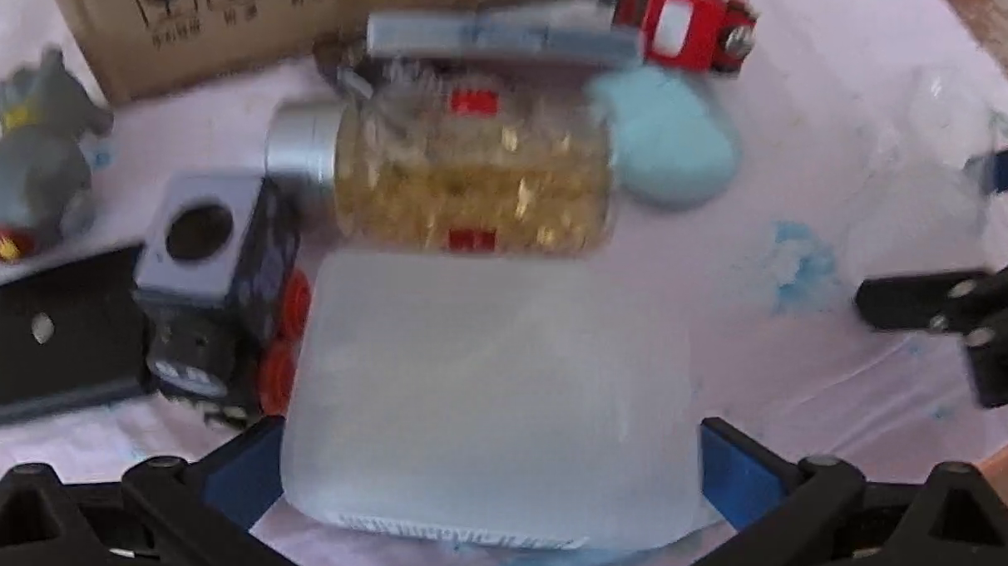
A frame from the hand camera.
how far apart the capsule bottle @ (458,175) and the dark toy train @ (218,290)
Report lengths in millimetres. 65 millimetres
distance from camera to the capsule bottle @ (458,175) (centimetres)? 15.4 centimetres
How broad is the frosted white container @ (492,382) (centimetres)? 8.5 centimetres
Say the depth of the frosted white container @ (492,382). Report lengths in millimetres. 124 millimetres
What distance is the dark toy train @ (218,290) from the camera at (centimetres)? 12.1 centimetres
